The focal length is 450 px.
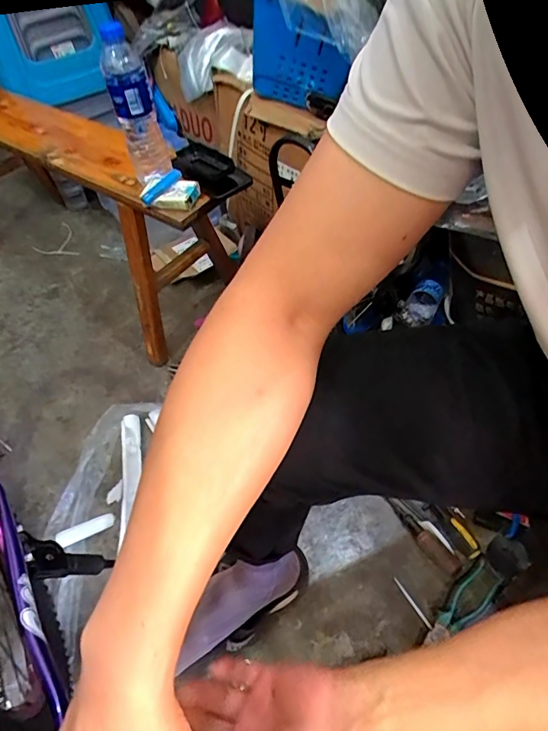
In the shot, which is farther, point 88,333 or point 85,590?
point 88,333

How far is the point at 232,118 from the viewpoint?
3.377ft

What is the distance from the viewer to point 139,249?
0.846 metres

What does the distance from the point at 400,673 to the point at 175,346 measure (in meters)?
0.898

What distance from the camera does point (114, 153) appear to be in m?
0.869

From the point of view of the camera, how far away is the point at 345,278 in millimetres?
288

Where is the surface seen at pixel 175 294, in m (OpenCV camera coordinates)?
(-0.257, -0.185, 1.174)

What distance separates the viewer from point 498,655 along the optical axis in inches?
11.46

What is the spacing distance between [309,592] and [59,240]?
4.055 ft

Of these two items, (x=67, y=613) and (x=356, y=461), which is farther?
(x=67, y=613)

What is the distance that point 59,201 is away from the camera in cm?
156.5

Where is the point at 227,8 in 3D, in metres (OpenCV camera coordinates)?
(-0.123, -0.938, 1.179)

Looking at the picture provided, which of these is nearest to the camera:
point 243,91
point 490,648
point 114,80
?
point 490,648

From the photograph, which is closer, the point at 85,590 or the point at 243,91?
the point at 85,590

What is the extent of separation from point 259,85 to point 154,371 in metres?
0.653

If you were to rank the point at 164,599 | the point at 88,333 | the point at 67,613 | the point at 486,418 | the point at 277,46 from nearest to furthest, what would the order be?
the point at 164,599 → the point at 486,418 → the point at 67,613 → the point at 277,46 → the point at 88,333

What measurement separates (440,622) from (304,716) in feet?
1.516

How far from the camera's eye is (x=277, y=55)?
0.855m

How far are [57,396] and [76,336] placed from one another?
0.634ft

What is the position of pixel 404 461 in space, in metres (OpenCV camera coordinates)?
(0.108, 0.079, 0.370)

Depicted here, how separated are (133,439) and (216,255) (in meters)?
0.537

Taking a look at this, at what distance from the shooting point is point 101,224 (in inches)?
56.28

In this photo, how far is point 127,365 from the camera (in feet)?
3.551
